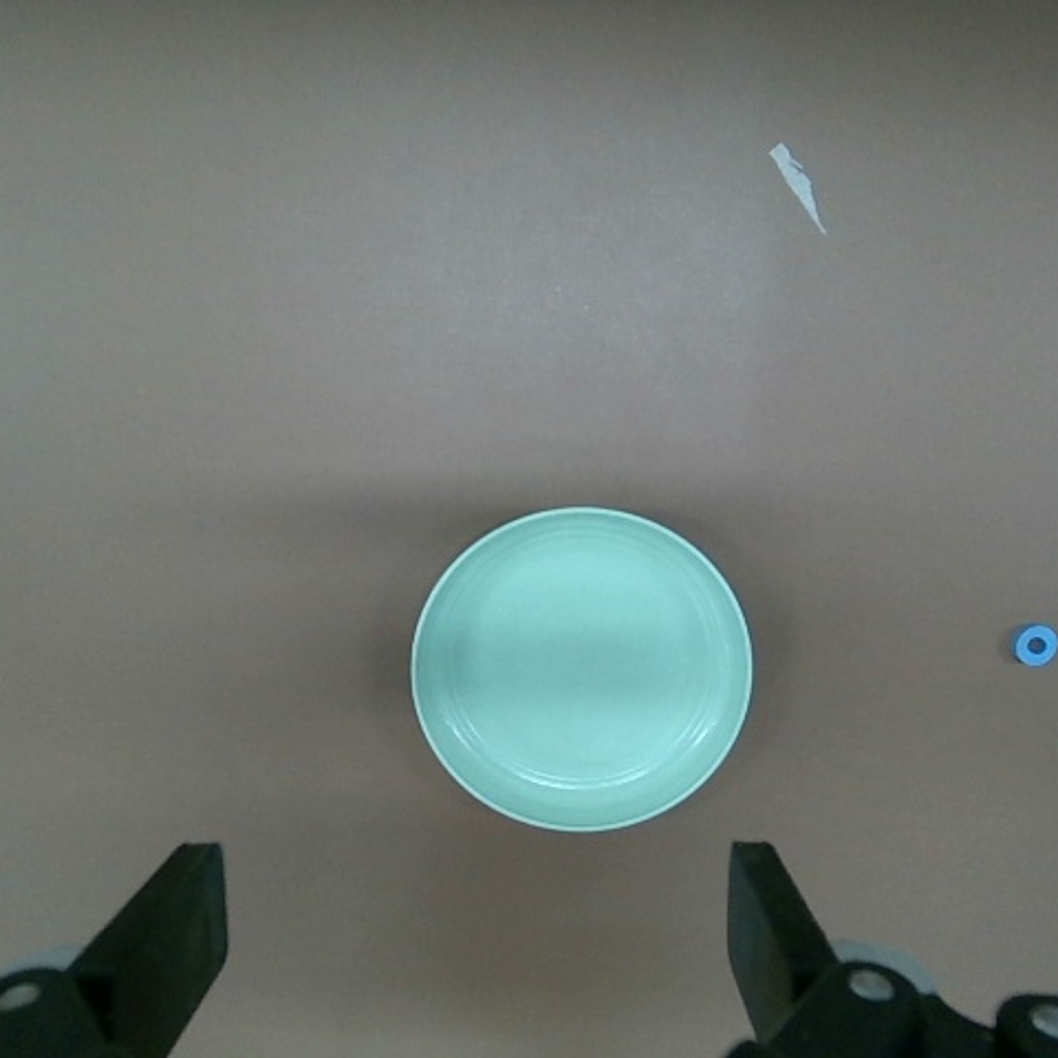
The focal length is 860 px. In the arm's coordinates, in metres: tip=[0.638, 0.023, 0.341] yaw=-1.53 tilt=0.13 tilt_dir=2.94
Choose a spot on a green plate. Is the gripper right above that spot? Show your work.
Green plate: pixel (583, 651)
Going straight down, the gripper lands at: (533, 524)
Error right in the picture ≈ 0.028 m
Error up in the picture ≈ -0.082 m
Picture right, in the arm's axes = (cos(yaw), sin(yaw)) = (cos(-1.53), sin(-1.53)) = (0.041, -0.999)
Picture up, in the arm's axes = (-sin(yaw), cos(yaw)) = (0.999, 0.041)
Move = error right × picture right + error up × picture up = 0.028 × (0.041, -0.999) + (-0.082) × (0.999, 0.041) = (-0.081, -0.031) m
Target = tip + move = (0.638, 0.023) + (-0.081, -0.031) = (0.557, -0.008) m
Distance to move = √((-0.081)² + (-0.031)²) = 0.087 m
Lined up (within 0.02 m)? 0.087 ≥ 0.02, so no
